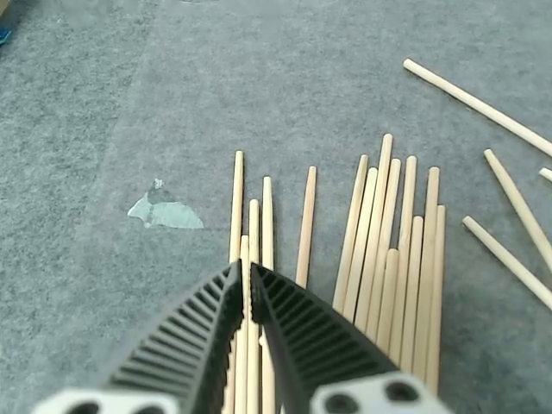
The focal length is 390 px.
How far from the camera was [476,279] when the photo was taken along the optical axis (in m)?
0.19

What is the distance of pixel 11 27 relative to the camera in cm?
34.8

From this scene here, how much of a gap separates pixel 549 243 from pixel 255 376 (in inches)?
6.29

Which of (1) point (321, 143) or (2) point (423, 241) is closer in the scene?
(2) point (423, 241)

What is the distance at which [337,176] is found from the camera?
0.23 metres

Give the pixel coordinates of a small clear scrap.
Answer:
(163, 211)

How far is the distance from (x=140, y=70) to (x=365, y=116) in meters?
0.17

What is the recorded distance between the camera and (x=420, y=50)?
0.27 meters

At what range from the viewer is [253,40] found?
29.5 centimetres

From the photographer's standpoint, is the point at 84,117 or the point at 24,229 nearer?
the point at 24,229

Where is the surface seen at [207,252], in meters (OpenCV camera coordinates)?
(-0.038, 0.025, 0.219)

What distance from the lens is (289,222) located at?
0.726 ft

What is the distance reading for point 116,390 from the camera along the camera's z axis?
77 mm

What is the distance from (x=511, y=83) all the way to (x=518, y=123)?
3.3 cm

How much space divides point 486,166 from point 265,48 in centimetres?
17.3

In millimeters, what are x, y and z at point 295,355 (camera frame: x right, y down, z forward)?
(5, 33, 87)

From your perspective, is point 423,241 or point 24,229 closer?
point 423,241

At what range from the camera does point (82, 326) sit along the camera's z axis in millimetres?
209
